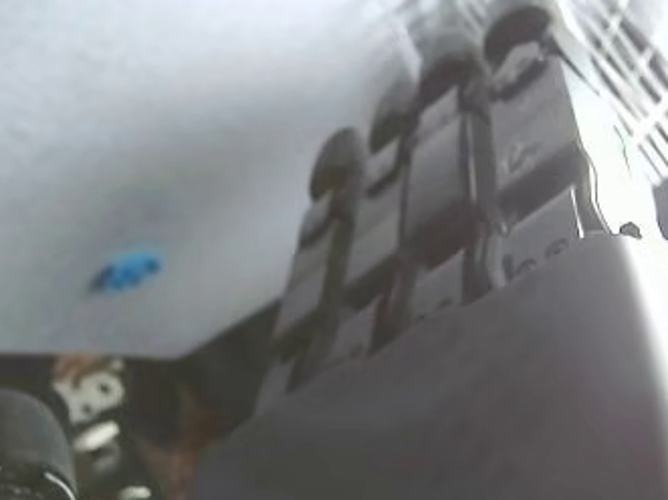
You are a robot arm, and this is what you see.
Q: What's the extra depth of pixel (279, 214) beyond pixel (128, 119)?
A: ~27.4 centimetres
Q: Quick one: depth of pixel (122, 128)?
A: ~34.9 centimetres
Q: please estimate depth for pixel (138, 136)
A: ~36.4 centimetres
Q: How far away does pixel (3, 212) sit from the point where this was shot?
A: ~36.1 centimetres
